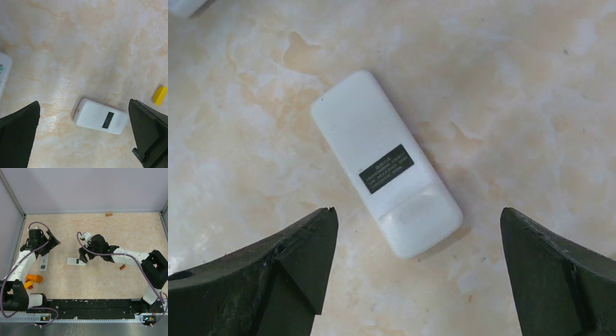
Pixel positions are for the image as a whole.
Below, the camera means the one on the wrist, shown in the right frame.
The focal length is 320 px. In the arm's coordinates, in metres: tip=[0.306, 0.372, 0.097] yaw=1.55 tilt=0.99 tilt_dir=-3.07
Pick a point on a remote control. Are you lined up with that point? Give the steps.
Remote control: at (385, 163)
Where the gripper would land, going straight down: (431, 213)
Error right in the image ≈ -0.032 m
Error up in the image ≈ 0.034 m
Image right, in the arm's axes = (cos(yaw), sin(yaw)) = (cos(1.55), sin(1.55)) = (0.021, 1.000)
Image up, in the arm's axes = (-sin(yaw), cos(yaw)) = (-1.000, 0.021)
Move = error right * image right + error up * image up = -0.032 * (0.021, 1.000) + 0.034 * (-1.000, 0.021) = (-0.035, -0.031) m
New position = tip + move = (0.306, 0.372) + (-0.035, -0.031) = (0.271, 0.341) m
Length of the move = sqrt((-0.035)^2 + (-0.031)^2) = 0.047 m
Lined up (within 0.02 m)? 0.047 >= 0.02, so no
